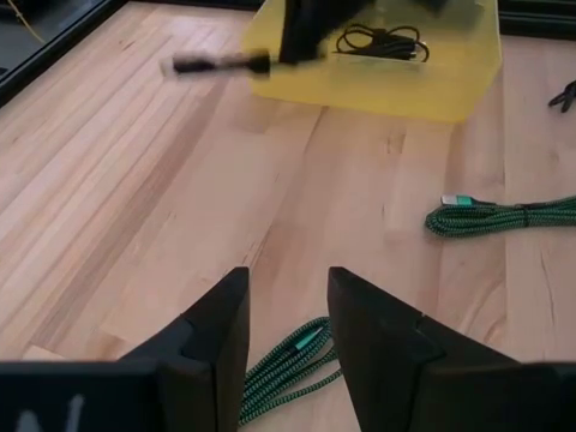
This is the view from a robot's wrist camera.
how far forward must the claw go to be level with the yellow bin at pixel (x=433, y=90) Roughly 12.1 in.
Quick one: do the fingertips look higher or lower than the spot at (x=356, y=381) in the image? Higher.
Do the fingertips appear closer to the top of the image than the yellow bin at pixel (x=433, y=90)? No.
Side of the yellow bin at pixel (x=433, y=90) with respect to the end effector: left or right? Right.
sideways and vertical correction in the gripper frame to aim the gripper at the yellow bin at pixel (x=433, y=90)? 6.4 in right and 1.8 in up.
